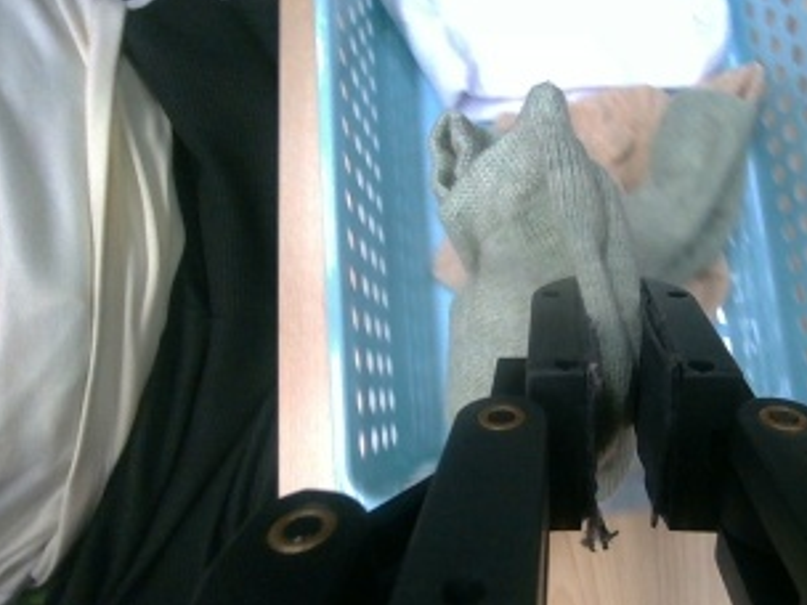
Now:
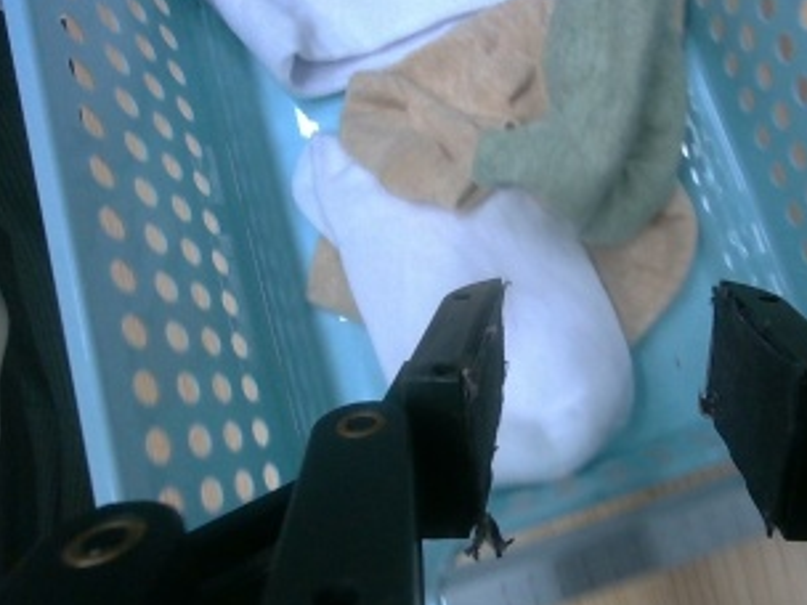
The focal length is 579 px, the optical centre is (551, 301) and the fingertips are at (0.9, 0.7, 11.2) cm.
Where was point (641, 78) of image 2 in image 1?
[722, 182]
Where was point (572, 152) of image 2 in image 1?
[666, 222]
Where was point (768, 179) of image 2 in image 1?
[786, 264]
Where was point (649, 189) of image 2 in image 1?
[703, 253]
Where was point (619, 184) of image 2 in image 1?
[687, 249]
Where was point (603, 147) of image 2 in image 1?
[688, 223]
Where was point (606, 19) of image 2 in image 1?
[708, 136]
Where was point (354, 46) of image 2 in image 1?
[505, 91]
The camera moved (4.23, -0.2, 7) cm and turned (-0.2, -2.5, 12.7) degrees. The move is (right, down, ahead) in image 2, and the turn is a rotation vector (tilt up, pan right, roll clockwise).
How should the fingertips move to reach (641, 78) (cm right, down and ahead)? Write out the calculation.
Match in image 1: (722, 182)
Lens distortion: small
Corrected for the turn = (722, 182) rotated by (0.2, 2.5, -12.7) degrees = (719, 140)
Disparity in x = 719 - 641 = 78 px
Pixels from centre = 719 - 551 = 168 px
Depth = (focal length * move right - pixels from centre * move ahead) / disparity = (579 * 4.23 - 168 * 7) / 78 = (2449.17 - 1176) / 78 = 1273.17 / 78 = 16.3 cm
Right of the camera = (x - centre x) * depth / focal length = (641 - 551) * 16.3 / 579 = 2.5 cm
Down from the camera = (y - centre y) * depth / focal length = (78 - 301) * 16.3 / 579 = -6.3 cm
Offset = (right, down, depth) - fingertips = (2.5, -6.3, 16.3) - (0.9, 0.7, 11.2) = (1.6, -7.0, 5.1) cm
Would the fingertips close on that exact spot? no
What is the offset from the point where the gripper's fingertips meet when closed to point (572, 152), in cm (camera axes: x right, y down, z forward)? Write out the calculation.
Match in image 1: (666, 222)
Lens distortion: small
Corrected for the turn = (666, 222) rotated by (0.2, 2.5, -12.7) degrees = (672, 193)
Disparity in x = 672 - 572 = 100 px
Pixels from centre = 672 - 551 = 121 px
Depth = (focal length * move right - pixels from centre * move ahead) / disparity = (579 * 4.23 - 121 * 7) / 100 = (2449.17 - 847) / 100 = 1602.17 / 100 = 16.0 cm
Right of the camera = (x - centre x) * depth / focal length = (572 - 551) * 16.0 / 579 = 0.6 cm
Down from the camera = (y - centre y) * depth / focal length = (152 - 301) * 16.0 / 579 = -4.1 cm
Offset = (right, down, depth) - fingertips = (0.6, -4.1, 16.0) - (0.9, 0.7, 11.2) = (-0.3, -4.8, 4.8) cm
Would the fingertips close on that exact spot? no
